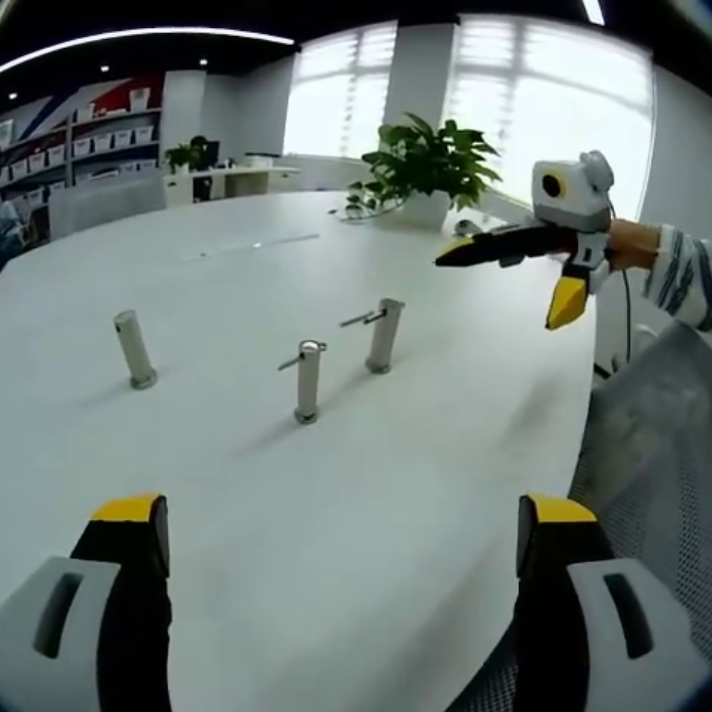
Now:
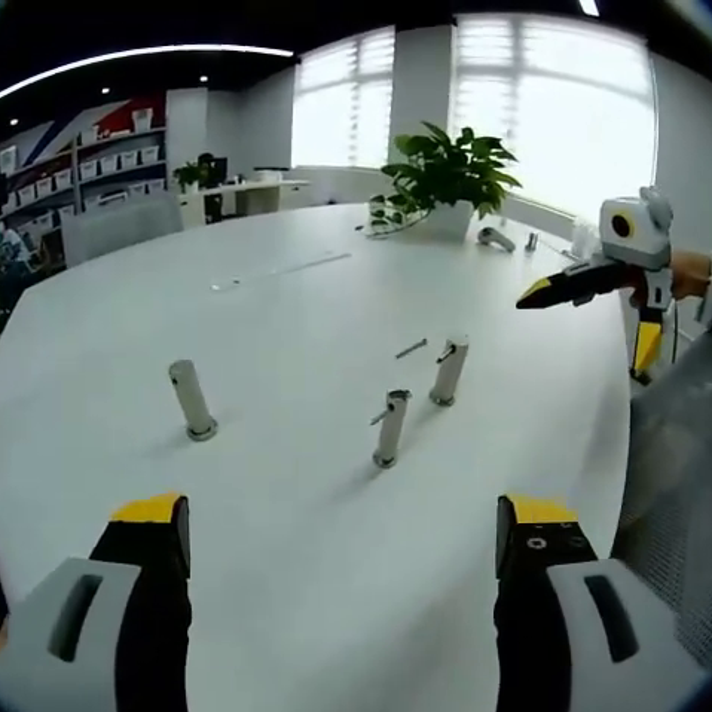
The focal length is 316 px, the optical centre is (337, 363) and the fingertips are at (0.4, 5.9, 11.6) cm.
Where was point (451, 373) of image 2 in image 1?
[385, 339]
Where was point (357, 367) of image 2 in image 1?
[299, 332]
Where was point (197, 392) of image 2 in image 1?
[139, 343]
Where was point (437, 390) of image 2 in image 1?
[373, 357]
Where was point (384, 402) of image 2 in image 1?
[296, 352]
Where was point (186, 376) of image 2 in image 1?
[129, 326]
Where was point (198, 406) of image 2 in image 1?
[140, 357]
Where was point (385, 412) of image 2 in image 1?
[295, 360]
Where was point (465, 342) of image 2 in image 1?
[399, 307]
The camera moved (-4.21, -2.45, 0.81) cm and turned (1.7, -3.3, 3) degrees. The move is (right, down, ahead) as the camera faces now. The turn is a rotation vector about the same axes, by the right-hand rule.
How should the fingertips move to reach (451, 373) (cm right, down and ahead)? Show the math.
Match in image 1: (385, 339)
Lens distortion: too large to triangulate
Depth by eye: about 25.7 cm
Right of the camera: about 9.7 cm
Down from the camera: about 0.9 cm
From the fingertips = (right, down, depth) - fingertips = (9.7, 0.9, 25.7) - (0.4, 5.9, 11.6) = (9.3, -5.0, 14.1) cm
Between the fingers? no
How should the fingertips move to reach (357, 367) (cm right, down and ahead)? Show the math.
Match in image 1: (299, 332)
Lens distortion: small
With the camera's turn undone = (299, 332) rotated by (-1.7, 3.3, -3) degrees = (316, 343)
Disparity in x = 316 - 357 = -41 px
Pixels from centre = 316 - 337 = -21 px
Depth = (focal length * move right - pixels from centre * move ahead) / disparity = (316 * (-4.21) - (-21) * 0.81) / (-41) = (-1330.36 - (-17.01)) / (-41) = -1313.35 / (-41) = 32.0 cm
Right of the camera = (x - centre x) * depth / focal length = (357 - 337) * 32.0 / 316 = 2.0 cm
Down from the camera = (y - centre y) * depth / focal length = (367 - 363) * 32.0 / 316 = 0.4 cm
From the fingertips = (right, down, depth) - fingertips = (2.0, 0.4, 32.0) - (0.4, 5.9, 11.6) = (1.6, -5.5, 20.4) cm
Between the fingers? no
